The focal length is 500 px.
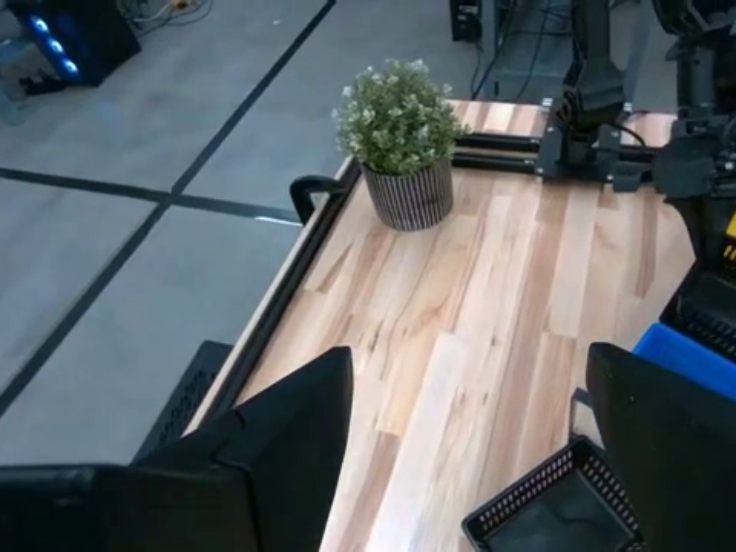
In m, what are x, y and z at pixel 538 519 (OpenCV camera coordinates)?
(0.176, 0.251, 0.490)

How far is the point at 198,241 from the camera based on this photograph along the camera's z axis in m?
2.155

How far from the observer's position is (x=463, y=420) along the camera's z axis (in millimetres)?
575

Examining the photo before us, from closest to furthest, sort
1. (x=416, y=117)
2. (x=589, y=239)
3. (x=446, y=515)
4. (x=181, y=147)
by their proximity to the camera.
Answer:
(x=446, y=515) → (x=416, y=117) → (x=589, y=239) → (x=181, y=147)

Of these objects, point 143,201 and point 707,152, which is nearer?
point 707,152

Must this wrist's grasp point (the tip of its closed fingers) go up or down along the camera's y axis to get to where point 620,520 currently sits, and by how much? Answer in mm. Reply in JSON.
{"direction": "down", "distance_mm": 226}

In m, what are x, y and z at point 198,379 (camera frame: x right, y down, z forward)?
(-0.332, 0.206, 1.021)

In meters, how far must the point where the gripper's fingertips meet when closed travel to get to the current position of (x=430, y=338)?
0.554

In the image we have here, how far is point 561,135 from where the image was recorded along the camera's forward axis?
0.762m

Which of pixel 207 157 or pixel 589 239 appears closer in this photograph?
pixel 589 239

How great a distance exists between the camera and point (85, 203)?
250.1cm

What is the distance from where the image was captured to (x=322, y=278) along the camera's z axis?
2.490 ft

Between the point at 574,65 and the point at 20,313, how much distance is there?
7.366 ft

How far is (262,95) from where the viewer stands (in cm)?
280.2

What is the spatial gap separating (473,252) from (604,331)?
219 millimetres

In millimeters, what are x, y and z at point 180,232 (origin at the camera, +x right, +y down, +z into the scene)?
(-794, -186, 2218)

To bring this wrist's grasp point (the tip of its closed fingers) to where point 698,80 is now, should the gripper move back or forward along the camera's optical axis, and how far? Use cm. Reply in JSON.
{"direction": "forward", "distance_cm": 31.3}

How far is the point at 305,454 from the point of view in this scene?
7.8 centimetres

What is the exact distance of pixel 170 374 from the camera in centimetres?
175.8

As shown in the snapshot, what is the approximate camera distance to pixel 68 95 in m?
3.249

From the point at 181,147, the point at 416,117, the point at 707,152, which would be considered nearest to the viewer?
the point at 707,152

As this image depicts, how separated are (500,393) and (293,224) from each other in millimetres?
1611

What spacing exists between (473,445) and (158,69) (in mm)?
3367

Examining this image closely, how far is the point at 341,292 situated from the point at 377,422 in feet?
0.691

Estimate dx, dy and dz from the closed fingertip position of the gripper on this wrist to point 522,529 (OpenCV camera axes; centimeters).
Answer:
(13.5, 24.0, 38.1)

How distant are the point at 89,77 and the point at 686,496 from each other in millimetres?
3833

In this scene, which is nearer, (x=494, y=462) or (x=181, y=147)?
(x=494, y=462)
